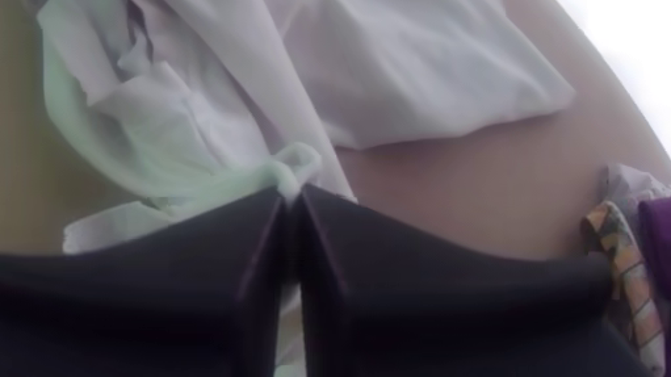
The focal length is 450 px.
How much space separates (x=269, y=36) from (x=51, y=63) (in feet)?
0.466

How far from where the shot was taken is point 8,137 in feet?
0.795

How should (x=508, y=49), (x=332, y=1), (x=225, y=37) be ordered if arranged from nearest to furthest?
(x=225, y=37), (x=332, y=1), (x=508, y=49)

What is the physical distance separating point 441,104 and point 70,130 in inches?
9.51

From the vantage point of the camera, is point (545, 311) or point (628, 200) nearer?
point (545, 311)

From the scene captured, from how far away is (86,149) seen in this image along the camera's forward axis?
225 millimetres

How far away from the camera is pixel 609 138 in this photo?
1.291ft

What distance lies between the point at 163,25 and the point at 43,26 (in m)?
0.090

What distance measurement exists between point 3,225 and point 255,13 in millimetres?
211

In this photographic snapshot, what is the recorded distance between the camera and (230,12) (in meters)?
0.234

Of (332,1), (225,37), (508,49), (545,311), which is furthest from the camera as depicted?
(508,49)

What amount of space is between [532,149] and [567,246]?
0.090 metres

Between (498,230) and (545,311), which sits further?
(498,230)

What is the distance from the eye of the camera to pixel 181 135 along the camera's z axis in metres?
0.215

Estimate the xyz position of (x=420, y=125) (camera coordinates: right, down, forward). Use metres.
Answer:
(0.058, -0.041, 0.299)

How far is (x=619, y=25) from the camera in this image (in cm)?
55.8

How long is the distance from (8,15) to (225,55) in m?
0.193

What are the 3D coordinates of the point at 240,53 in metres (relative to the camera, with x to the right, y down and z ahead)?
(-0.050, -0.071, 0.229)

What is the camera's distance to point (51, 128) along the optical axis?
253 millimetres

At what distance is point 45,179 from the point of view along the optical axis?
0.246 m

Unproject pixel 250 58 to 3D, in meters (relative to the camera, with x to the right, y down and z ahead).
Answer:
(-0.045, -0.068, 0.229)

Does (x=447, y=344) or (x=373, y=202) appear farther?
(x=373, y=202)

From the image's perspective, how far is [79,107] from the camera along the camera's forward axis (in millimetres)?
223
